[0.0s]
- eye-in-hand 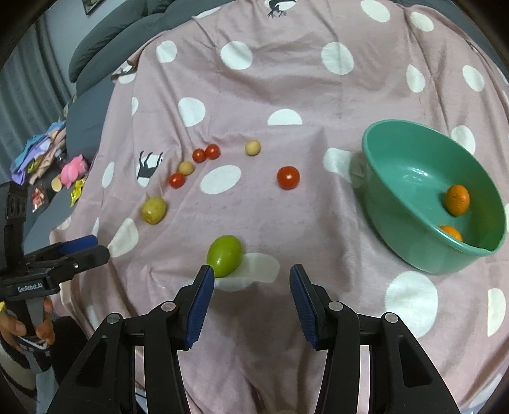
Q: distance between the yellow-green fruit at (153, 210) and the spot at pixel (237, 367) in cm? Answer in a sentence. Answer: They're about 23.0 centimetres apart.
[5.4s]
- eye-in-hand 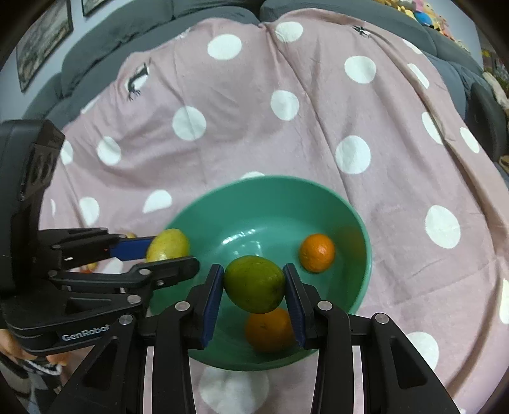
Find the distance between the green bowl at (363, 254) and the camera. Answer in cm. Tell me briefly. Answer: Looks like 13.4 centimetres.
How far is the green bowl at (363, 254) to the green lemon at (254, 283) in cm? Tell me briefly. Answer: About 9.2 centimetres apart.
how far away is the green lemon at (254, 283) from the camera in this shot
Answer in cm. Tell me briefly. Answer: About 10.0 centimetres from the camera.
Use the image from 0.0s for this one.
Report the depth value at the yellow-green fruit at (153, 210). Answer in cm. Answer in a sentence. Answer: The camera is 26.0 centimetres from the yellow-green fruit at (153, 210).
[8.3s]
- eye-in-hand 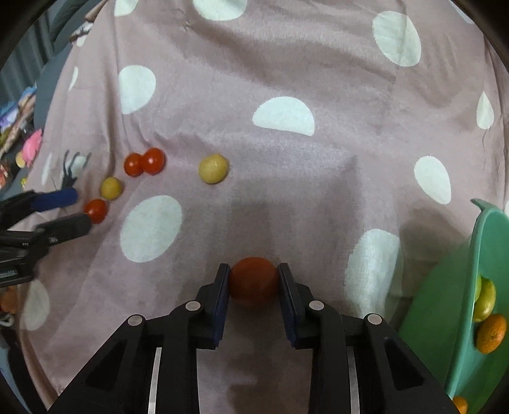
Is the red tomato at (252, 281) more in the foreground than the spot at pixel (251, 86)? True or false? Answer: true
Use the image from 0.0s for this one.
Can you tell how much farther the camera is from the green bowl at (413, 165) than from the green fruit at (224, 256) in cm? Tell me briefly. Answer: 3.5 centimetres more distance.
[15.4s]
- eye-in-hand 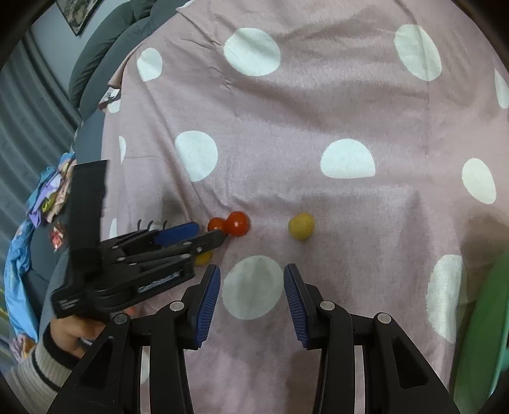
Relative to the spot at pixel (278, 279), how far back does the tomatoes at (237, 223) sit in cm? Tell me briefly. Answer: 4.4 centimetres farther.
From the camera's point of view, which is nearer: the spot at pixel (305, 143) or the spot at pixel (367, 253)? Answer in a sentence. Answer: The spot at pixel (367, 253) is closer.
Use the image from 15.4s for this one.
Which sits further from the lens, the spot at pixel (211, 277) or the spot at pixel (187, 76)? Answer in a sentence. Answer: The farther one is the spot at pixel (187, 76).
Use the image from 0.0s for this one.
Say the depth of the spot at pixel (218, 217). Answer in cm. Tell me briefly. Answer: Approximately 25.3 centimetres.
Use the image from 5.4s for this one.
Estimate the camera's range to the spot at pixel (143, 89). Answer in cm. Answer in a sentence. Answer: It's 29.5 centimetres away.
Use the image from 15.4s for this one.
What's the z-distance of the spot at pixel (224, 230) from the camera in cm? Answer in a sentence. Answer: I'd say 24.1 centimetres.
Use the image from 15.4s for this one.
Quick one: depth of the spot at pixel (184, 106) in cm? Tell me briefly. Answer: 23.6 centimetres or so.
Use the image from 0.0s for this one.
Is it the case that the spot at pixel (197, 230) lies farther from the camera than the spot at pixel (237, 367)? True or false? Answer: true
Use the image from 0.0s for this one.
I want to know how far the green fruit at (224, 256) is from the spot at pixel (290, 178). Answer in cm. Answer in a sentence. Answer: It's about 12.9 centimetres.
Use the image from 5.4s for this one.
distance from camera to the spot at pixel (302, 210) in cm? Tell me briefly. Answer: Roughly 23.3 centimetres from the viewpoint.
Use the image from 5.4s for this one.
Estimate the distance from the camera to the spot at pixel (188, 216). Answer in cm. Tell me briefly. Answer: Depth: 22.6 centimetres.
